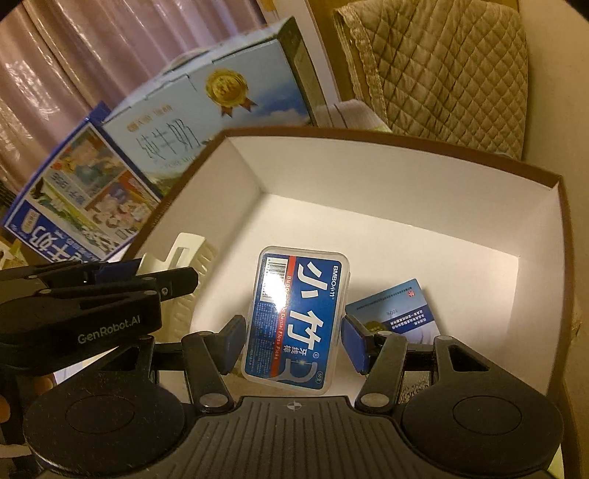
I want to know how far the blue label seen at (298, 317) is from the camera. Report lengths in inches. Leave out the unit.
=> 5.3
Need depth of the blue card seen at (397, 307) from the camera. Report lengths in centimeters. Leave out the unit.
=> 20.0
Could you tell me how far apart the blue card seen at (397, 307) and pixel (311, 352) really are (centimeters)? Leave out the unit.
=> 10.0
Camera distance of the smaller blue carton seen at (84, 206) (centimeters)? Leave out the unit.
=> 35.0
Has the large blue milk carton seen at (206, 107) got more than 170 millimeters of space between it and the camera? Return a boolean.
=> True
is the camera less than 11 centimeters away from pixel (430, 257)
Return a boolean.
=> False
